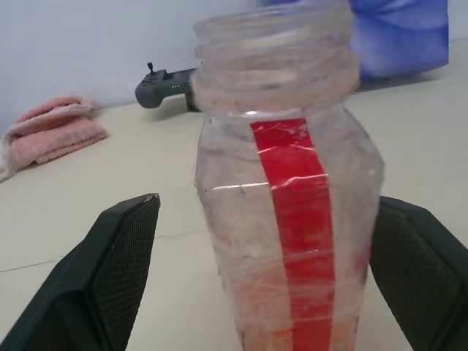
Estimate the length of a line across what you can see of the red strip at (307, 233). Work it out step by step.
Actual span ≈ 1.3 cm
Endpoints: (280, 238), (331, 229)
Apparent span = √((331 - 280)² + (238 - 229)²) = 52 px
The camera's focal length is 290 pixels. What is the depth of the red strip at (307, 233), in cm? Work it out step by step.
Depth = focal length · actual span / apparent span = 290 · 1.3 / 52 = 7.2 cm
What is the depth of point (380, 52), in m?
0.38
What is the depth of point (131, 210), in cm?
7.9
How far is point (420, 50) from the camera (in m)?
0.38
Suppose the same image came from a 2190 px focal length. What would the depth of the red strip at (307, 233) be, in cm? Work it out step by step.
Depth = focal length · actual span / apparent span = 2190 · 1.3 / 52 = 54.8 cm
